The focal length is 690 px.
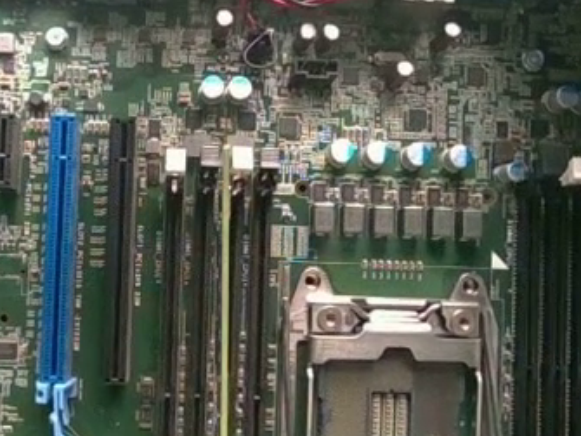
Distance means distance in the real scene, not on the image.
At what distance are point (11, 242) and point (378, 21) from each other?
0.500ft

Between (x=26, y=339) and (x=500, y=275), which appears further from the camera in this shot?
(x=500, y=275)

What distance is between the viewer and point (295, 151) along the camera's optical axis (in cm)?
24.6

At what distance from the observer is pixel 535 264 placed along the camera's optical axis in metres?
0.255

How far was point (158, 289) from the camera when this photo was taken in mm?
235

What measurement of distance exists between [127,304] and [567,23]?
0.620ft

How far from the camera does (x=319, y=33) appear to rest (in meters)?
0.242

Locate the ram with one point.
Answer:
(226, 322)

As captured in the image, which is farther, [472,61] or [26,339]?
[472,61]

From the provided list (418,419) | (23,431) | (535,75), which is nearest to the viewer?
(23,431)

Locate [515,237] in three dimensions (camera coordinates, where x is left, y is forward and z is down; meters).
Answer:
(-0.079, 0.257, 0.007)

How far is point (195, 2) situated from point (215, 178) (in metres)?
0.066

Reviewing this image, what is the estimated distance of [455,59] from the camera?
25.9 cm

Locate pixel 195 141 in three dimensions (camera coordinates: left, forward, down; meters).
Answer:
(0.034, 0.238, -0.027)

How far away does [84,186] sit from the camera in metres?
0.233

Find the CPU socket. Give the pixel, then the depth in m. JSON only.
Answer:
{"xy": [391, 410], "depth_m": 0.243}

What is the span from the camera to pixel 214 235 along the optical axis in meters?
0.236

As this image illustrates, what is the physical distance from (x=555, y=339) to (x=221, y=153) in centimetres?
13.4

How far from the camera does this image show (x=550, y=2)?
0.851ft
